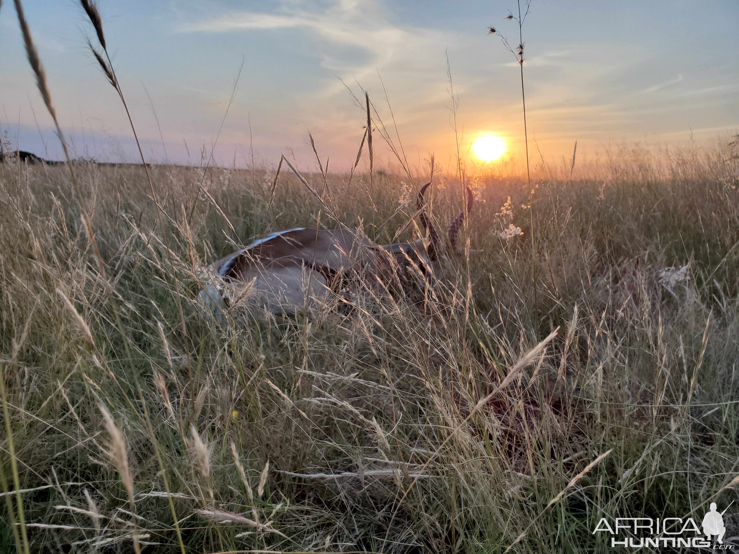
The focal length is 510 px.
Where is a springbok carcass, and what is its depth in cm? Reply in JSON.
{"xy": [322, 265], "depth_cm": 203.0}
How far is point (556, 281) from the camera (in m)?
2.034
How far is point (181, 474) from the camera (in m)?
1.191
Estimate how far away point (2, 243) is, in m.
1.788
